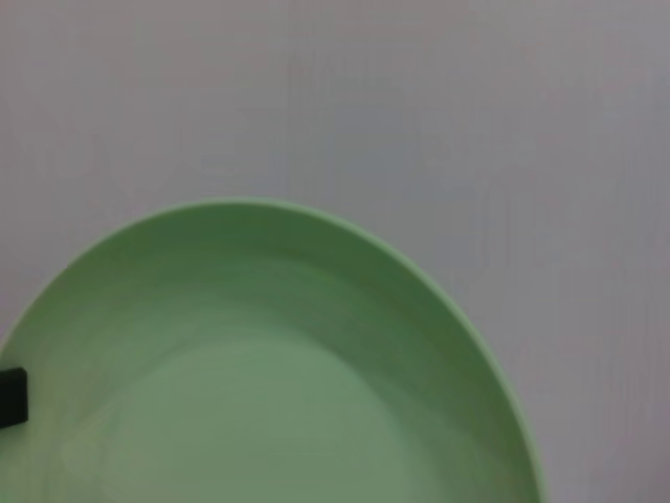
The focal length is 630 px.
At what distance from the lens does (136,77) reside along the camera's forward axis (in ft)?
0.976

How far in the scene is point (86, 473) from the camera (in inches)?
9.13

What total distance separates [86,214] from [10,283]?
0.047m

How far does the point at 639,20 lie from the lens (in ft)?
0.915

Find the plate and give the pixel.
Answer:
(273,376)

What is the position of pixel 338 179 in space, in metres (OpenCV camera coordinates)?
(-0.002, -0.033, 0.287)

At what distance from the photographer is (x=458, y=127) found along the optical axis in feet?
0.930

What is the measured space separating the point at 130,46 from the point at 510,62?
0.174 metres

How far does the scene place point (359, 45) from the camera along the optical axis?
290mm

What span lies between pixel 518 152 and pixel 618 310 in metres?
0.080

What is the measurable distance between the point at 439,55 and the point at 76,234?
0.184m

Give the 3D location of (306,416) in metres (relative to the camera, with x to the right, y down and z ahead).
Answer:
(-0.013, 0.058, 0.226)

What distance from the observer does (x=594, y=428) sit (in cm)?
27.2

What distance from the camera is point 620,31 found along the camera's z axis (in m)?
0.280

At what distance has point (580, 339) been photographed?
0.902ft
